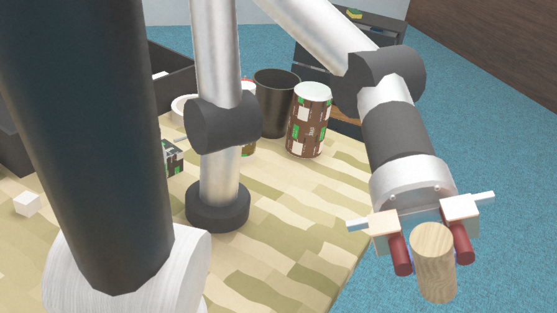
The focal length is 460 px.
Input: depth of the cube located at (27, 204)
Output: about 60.3cm
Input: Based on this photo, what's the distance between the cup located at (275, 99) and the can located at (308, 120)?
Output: about 7.4cm
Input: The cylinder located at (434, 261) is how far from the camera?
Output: about 30.7cm
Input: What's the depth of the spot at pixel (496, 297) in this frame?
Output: about 180.8cm
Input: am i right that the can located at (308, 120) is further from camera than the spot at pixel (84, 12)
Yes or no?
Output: yes
